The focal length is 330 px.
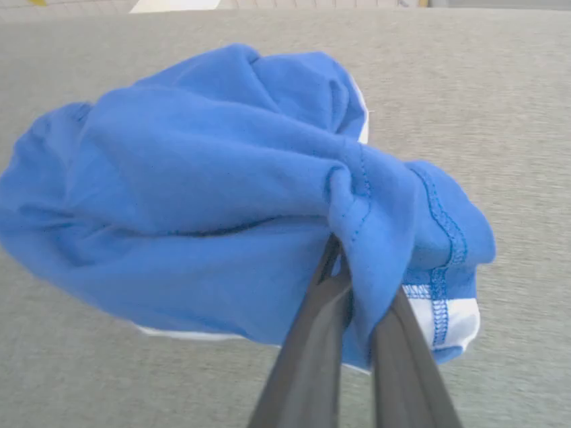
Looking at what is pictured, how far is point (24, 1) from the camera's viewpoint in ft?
3.159

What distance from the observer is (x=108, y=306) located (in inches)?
5.52

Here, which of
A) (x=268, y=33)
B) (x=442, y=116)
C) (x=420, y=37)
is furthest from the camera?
(x=268, y=33)

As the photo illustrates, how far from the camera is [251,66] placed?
15.5 cm

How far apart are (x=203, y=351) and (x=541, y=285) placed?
0.169 metres

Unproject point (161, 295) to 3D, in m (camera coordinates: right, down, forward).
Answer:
(-0.044, 0.030, 0.130)

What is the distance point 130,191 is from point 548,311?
0.188 meters

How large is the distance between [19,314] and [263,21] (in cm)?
28.9

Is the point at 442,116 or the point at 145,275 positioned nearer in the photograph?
the point at 145,275

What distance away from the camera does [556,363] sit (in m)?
0.131

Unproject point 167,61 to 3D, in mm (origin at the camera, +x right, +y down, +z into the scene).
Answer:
(-100, -131, 298)

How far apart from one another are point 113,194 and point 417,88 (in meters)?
0.202

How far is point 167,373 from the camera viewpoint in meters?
0.172

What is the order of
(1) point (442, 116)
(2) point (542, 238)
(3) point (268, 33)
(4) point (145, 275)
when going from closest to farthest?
(4) point (145, 275)
(2) point (542, 238)
(1) point (442, 116)
(3) point (268, 33)

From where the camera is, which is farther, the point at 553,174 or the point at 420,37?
the point at 420,37

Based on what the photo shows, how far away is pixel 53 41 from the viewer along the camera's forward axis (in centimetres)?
36.2

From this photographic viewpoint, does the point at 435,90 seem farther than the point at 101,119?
Yes

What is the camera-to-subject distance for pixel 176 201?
0.124 m

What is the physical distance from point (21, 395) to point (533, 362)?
9.79 inches

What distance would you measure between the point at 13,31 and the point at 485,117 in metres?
0.495

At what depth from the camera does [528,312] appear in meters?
0.142

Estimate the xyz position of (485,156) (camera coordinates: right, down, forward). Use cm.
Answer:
(12.3, -3.6, 18.7)

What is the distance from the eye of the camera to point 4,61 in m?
0.355
